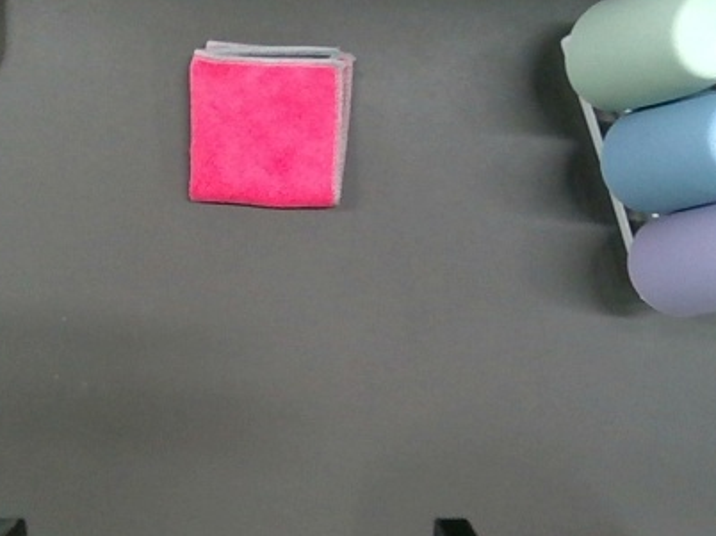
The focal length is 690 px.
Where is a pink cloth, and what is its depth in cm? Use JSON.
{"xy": [268, 105], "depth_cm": 53.7}
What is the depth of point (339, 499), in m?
0.619
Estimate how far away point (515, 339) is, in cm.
57.9
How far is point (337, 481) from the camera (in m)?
0.615
